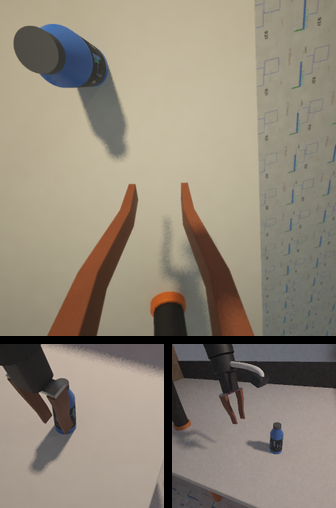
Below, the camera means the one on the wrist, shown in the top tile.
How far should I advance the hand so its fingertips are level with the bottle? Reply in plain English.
The bottle: 0.049 m.
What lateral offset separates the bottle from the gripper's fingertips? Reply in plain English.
Around 0.073 m to the left.
